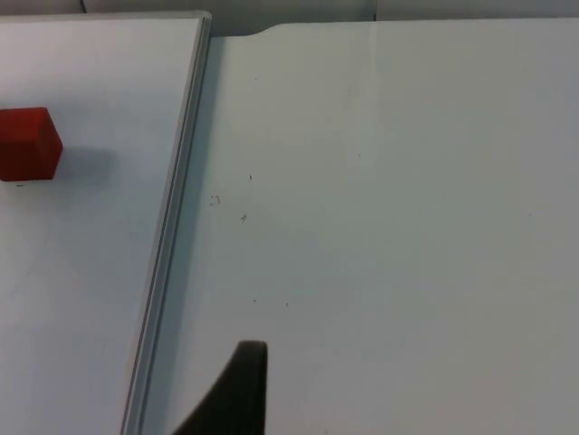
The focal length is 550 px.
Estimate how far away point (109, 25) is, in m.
0.726
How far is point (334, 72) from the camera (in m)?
0.651
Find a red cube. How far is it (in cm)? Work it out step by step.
Position in the image: (29, 145)
Endpoints: (31, 108), (31, 179)
Apparent span = 179 - 108 = 71 px
Physical span: about 6.8 cm
Distance = focal length * physical span / apparent span = 550 * 6.8 / 71 = 52.7 cm
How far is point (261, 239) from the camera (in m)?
0.494
